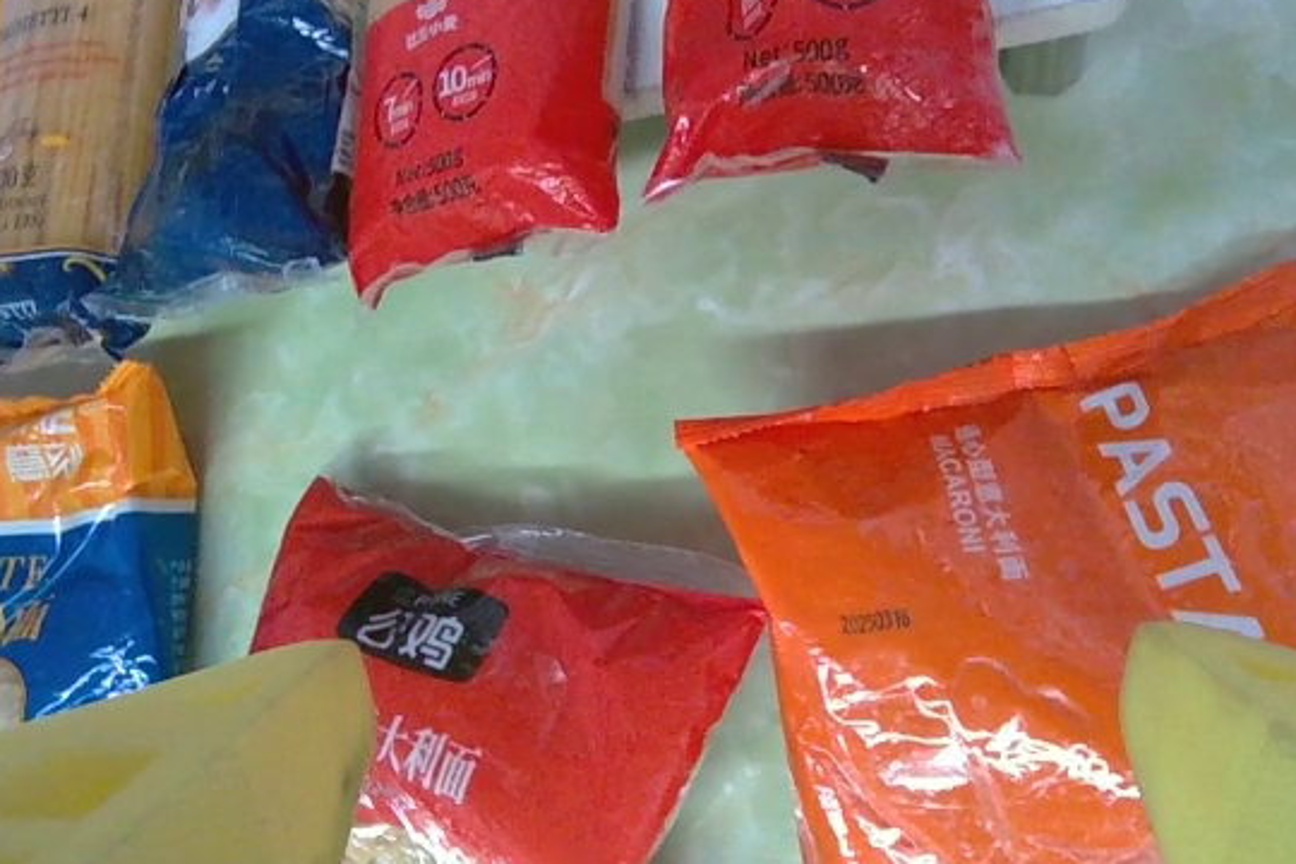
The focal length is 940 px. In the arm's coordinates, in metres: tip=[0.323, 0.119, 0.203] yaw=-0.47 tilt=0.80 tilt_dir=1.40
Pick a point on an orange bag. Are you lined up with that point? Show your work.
Orange bag: pixel (958, 538)
Spot straight below the gripper: (915, 640)
Offset right in the picture ≈ 0.010 m
Offset up in the picture ≈ 0.022 m
Picture right, in the arm's axes = (cos(yaw), sin(yaw)) = (cos(-0.47), sin(-0.47)) = (0.892, -0.453)
Picture up, in the arm's axes = (-sin(yaw), cos(yaw)) = (0.453, 0.892)
Move = offset right × picture right + offset up × picture up = 0.010 × (0.892, -0.453) + 0.022 × (0.453, 0.892) = (0.019, 0.015) m
New position = tip + move = (0.323, 0.119) + (0.019, 0.015) = (0.342, 0.134) m
Length of the move = √(0.019² + 0.015²) = 0.024 m
Lined up (within 0.02 m)? 0.024 ≥ 0.02, so no
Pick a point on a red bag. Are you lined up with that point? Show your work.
Red bag: pixel (555, 694)
Spot straight below the gripper: (915, 640)
Offset right in the picture ≈ -0.092 m
Offset up in the picture ≈ -0.012 m
Picture right, in the arm's axes = (cos(yaw), sin(yaw)) = (cos(-0.47), sin(-0.47)) = (0.892, -0.453)
Picture up, in the arm's axes = (-sin(yaw), cos(yaw)) = (0.453, 0.892)
Move = offset right × picture right + offset up × picture up = -0.092 × (0.892, -0.453) + (-0.012) × (0.453, 0.892) = (-0.087, 0.031) m
New position = tip + move = (0.323, 0.119) + (-0.087, 0.031) = (0.236, 0.150) m
Length of the move = √((-0.087)² + 0.031²) = 0.092 m
Lined up (within 0.02 m)? 0.092 ≥ 0.02, so no
